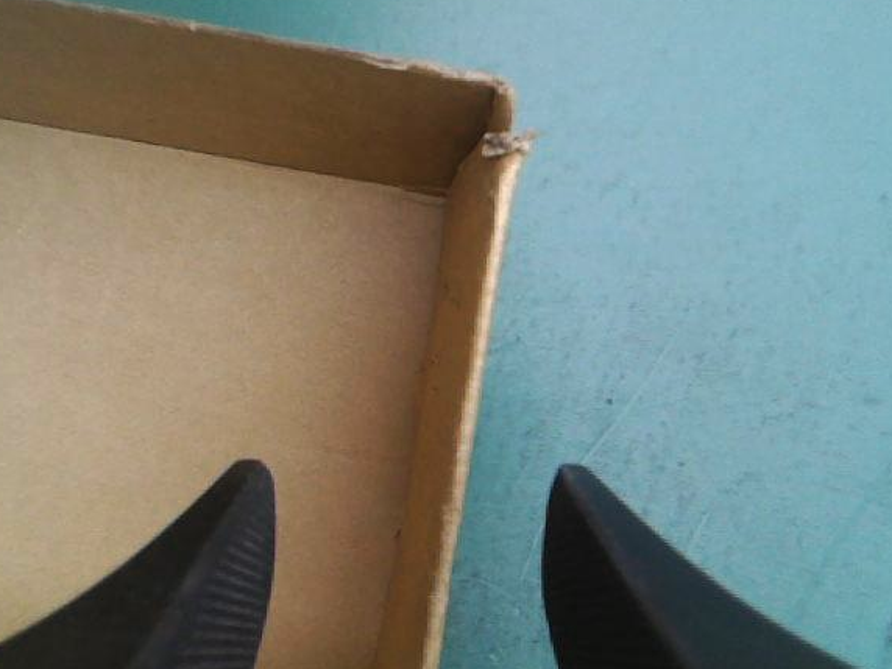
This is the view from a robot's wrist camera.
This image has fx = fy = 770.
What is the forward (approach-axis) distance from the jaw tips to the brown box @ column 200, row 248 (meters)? 0.149
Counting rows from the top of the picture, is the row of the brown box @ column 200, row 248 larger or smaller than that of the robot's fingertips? smaller
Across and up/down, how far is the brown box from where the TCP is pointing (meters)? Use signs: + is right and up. [-0.070, +0.002]
